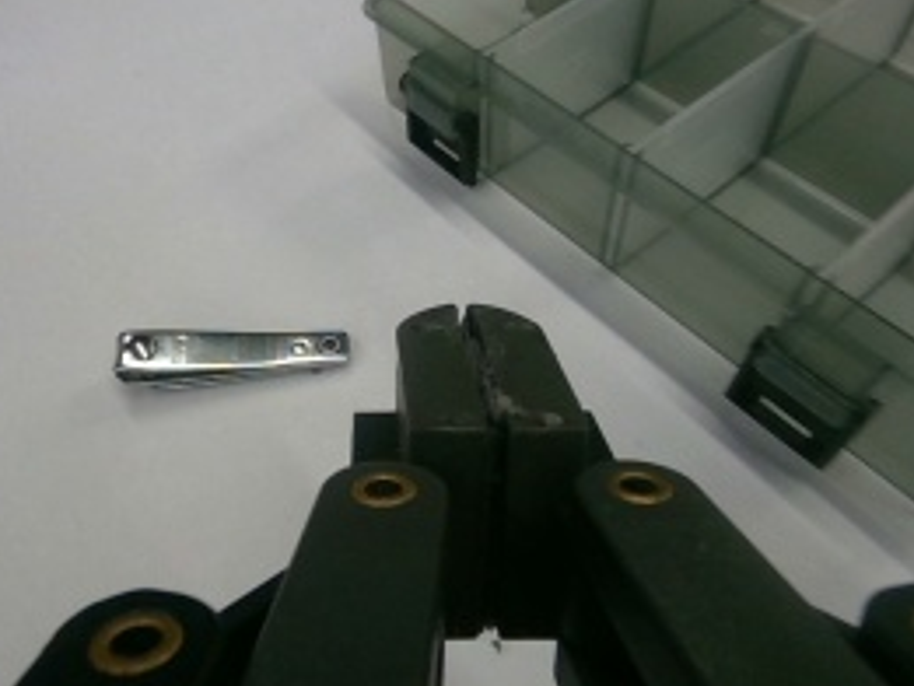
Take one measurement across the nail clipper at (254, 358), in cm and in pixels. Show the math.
Actual size ≈ 5.6 cm
Endpoints: (117, 358), (348, 358)
Size in pixels = 348 - 117 = 231 px
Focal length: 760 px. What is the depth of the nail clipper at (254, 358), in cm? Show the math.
Distance from the camera = focal length × actual size / size in pixels = 760 × 5.6 / 231 = 18.4 cm
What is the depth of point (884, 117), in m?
0.180
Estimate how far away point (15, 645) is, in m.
0.161
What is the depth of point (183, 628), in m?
0.061
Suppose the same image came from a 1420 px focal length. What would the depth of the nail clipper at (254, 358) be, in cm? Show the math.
Distance from the camera = focal length × actual size / size in pixels = 1420 × 5.6 / 231 = 34.4 cm
